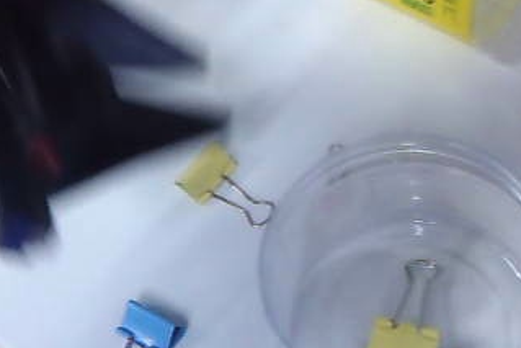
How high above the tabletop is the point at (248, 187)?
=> It's 0.0 centimeters up.
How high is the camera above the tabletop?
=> It's 28.7 centimeters up.
